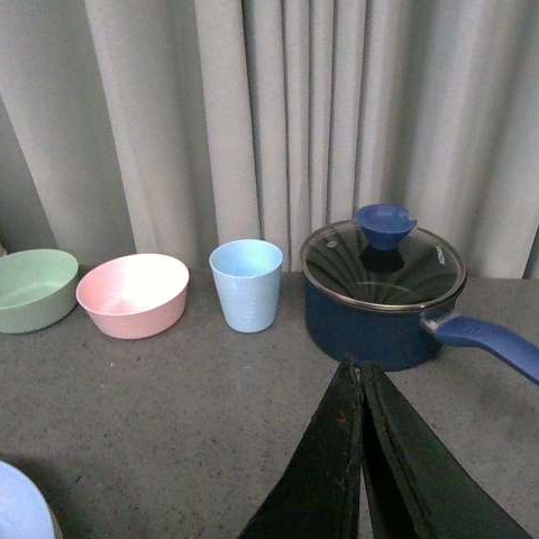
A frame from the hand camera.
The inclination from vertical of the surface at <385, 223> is 85 deg.
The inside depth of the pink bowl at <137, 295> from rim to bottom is 4.4 cm.
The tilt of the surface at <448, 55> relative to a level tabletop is 85 deg.
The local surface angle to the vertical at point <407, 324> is 5 deg.
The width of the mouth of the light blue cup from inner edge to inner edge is 8.2 cm.
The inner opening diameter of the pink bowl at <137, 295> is 11.7 cm.
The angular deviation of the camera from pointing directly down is 59 deg.
